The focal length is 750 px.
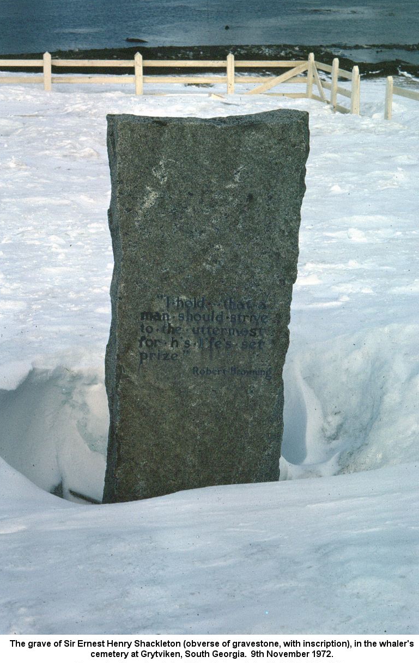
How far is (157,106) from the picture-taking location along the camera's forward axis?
702 inches

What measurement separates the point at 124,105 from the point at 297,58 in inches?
906

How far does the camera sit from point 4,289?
22.8 ft

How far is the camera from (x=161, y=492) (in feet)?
14.7

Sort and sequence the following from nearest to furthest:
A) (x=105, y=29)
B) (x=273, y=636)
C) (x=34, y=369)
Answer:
1. (x=273, y=636)
2. (x=34, y=369)
3. (x=105, y=29)

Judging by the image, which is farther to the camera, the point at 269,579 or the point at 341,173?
the point at 341,173

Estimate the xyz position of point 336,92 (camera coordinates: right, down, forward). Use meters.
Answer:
(3.02, -5.67, 17.87)

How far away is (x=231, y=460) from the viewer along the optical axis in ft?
14.7

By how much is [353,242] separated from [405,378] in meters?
3.70

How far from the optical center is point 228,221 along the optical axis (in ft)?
13.3

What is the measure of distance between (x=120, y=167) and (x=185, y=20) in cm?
7490

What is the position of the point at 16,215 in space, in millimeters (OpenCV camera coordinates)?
(-2387, -1429, 9301)

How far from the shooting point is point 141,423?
435 cm

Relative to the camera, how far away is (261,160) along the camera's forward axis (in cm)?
399

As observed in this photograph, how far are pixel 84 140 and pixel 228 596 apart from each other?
1212cm

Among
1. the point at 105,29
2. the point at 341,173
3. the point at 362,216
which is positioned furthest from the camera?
the point at 105,29

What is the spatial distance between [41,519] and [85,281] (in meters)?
4.12

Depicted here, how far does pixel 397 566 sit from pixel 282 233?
2.04 metres

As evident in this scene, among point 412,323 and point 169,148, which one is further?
point 412,323

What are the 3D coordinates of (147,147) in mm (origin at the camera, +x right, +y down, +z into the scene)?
(-323, -958, 3913)

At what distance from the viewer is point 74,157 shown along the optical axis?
12567mm

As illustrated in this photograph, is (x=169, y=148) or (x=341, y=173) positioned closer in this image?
(x=169, y=148)

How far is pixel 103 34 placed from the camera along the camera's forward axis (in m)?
61.9
